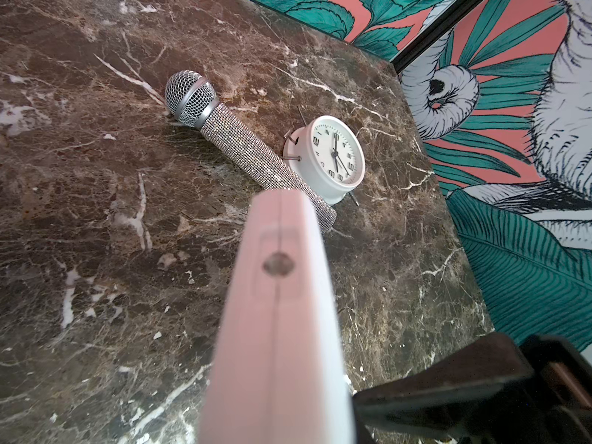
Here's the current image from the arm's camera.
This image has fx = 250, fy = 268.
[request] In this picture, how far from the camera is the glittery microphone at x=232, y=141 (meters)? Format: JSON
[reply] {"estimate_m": 0.266}
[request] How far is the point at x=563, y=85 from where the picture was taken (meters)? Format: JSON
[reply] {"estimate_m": 0.488}
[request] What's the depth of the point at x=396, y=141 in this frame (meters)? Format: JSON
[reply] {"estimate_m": 0.553}
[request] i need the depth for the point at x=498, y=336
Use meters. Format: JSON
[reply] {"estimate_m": 0.120}
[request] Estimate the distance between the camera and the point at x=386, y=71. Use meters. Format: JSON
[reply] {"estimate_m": 0.626}
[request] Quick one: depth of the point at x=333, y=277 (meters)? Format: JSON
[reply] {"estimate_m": 0.340}
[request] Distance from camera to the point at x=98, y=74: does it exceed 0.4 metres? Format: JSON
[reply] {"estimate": false}
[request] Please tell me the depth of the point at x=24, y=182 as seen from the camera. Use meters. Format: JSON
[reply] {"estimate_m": 0.186}
